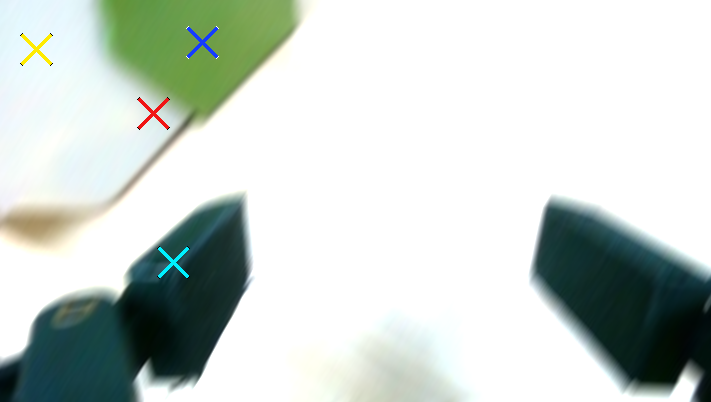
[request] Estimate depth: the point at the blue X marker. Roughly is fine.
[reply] 20 centimetres
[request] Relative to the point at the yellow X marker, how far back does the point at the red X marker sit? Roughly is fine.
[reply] 6 centimetres
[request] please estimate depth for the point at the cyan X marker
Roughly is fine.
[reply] 6 centimetres
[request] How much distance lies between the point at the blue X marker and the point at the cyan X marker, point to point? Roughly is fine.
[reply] 18 centimetres
